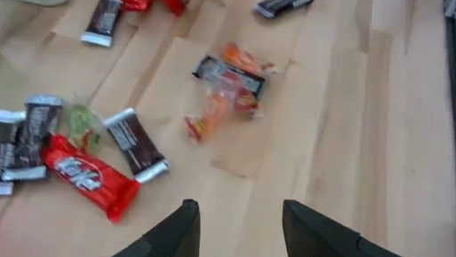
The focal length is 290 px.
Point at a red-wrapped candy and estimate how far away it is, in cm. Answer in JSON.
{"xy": [109, 189], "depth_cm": 23.5}
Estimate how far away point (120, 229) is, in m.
0.23
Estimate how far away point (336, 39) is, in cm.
35.2
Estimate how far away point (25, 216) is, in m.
0.23
